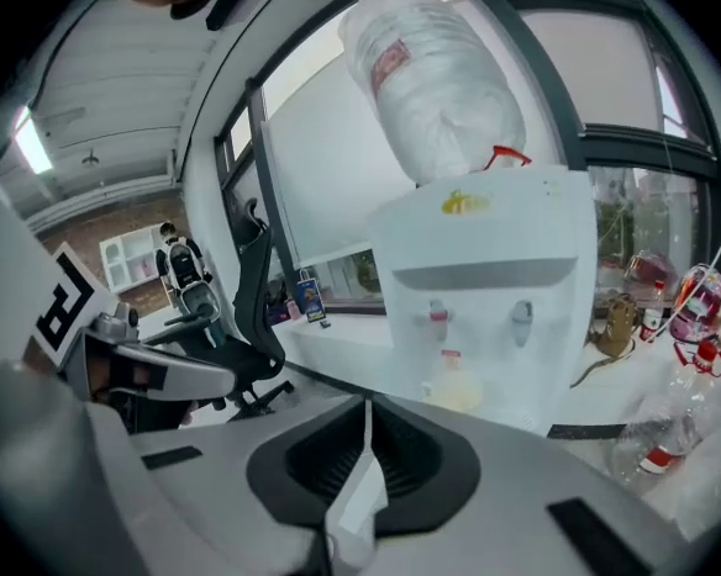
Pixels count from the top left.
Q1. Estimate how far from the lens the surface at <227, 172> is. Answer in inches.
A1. 67.7 inches.

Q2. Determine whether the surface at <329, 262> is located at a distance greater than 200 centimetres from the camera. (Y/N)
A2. N.

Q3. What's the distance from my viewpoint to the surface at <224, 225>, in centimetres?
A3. 179.1 centimetres.

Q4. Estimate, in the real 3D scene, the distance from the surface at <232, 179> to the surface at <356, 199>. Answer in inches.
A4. 61.8 inches.

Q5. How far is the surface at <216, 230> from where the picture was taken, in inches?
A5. 68.6 inches.

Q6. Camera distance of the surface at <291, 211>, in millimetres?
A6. 1318 millimetres.

